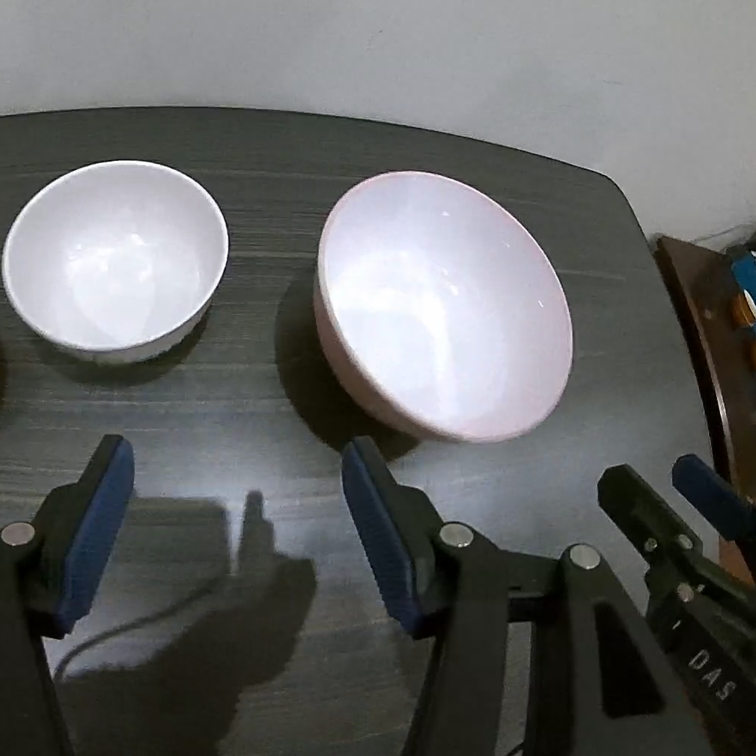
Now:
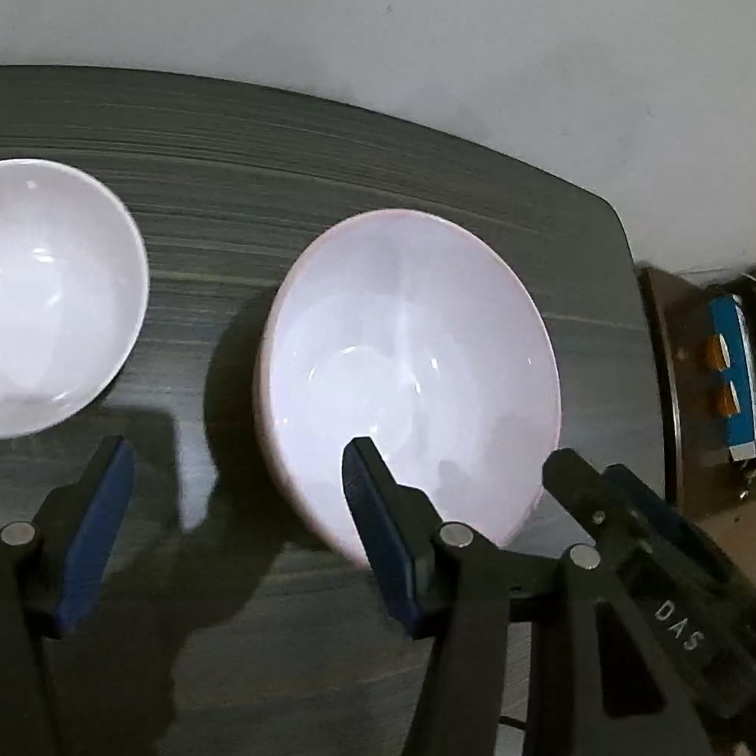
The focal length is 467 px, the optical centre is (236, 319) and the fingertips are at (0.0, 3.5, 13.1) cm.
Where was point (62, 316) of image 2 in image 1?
[154, 286]
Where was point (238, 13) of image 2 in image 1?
[263, 50]
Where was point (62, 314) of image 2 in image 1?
[154, 284]
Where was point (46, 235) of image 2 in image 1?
[141, 221]
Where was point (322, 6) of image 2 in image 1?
[329, 38]
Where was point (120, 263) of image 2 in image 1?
[203, 237]
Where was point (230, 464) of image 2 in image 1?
[301, 395]
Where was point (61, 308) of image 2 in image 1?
[153, 280]
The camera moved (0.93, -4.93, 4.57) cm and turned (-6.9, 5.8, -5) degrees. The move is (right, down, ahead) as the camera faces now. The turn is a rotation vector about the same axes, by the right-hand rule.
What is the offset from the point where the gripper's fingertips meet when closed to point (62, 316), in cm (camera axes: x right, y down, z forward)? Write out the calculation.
Same point in image 1: (154, 286)
Lens distortion: small
With the camera's turn undone = (154, 286) rotated by (6.9, -5.8, 5) degrees = (108, 218)
Parallax in y = 218 - 316 = -98 px
Pixels from centre = 218 - 319 = -101 px
Depth = (focal length · move down - pixels from centre · move ahead) / parallax = (467 · (-4.93) - (-101) · 4.57) / (-98) = (-2302.31 - (-461.57)) / (-98) = -1840.74 / (-98) = 18.8 cm
Right of the camera ≈ -7.4 cm
Down from the camera ≈ -0.1 cm
From the fingertips = (right, down, depth) - fingertips = (-7.4, -0.1, 18.8) - (0.0, 3.5, 13.1) = (-7.4, -3.6, 5.7) cm
Between the fingers? no
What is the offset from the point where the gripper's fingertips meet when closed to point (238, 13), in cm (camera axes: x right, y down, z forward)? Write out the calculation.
Same point in image 1: (263, 50)
Lens distortion: too large to triangulate
Depth by eye ≈ 23.1 cm
Right of the camera ≈ 0.1 cm
Down from the camera ≈ -18.0 cm
From the fingertips = (right, down, depth) - fingertips = (0.1, -18.0, 23.1) - (0.0, 3.5, 13.1) = (0.1, -21.5, 10.0) cm
Between the fingers? no
